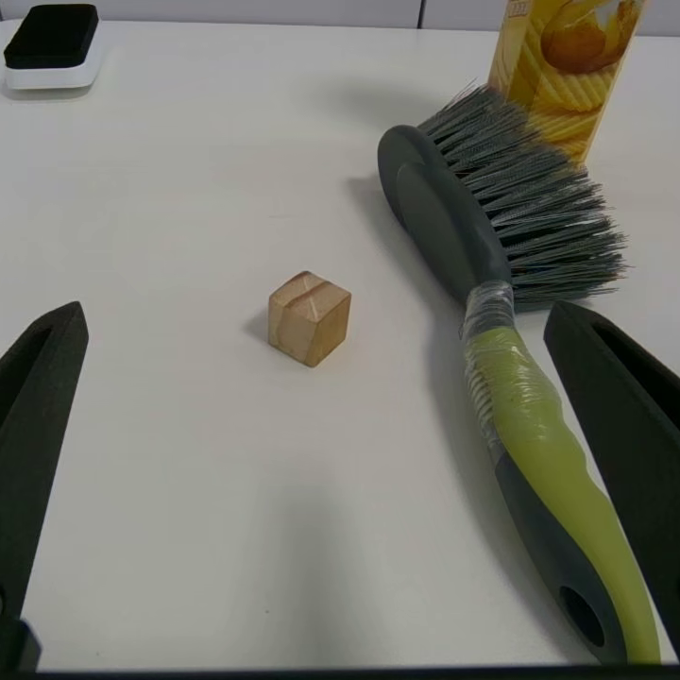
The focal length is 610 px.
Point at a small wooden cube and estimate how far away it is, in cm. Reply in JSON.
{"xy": [311, 317], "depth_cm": 23.8}
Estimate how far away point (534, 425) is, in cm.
19.2
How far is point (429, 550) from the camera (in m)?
0.194
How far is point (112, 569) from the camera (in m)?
0.187
